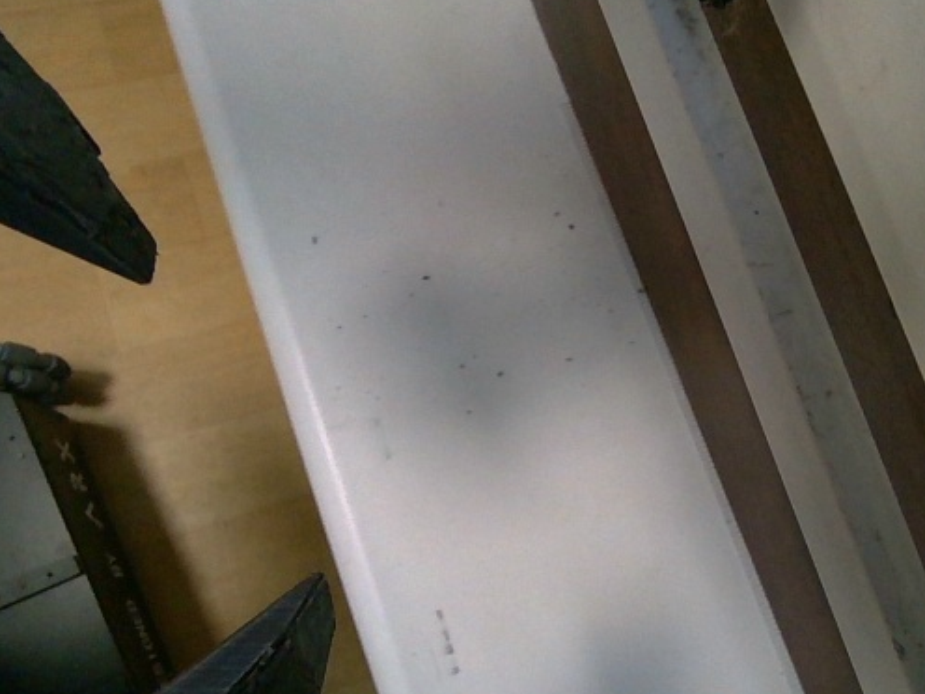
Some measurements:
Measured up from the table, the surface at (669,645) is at 0.000 m.
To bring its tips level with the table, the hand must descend 0.143 m.
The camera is 0.244 m above the table.
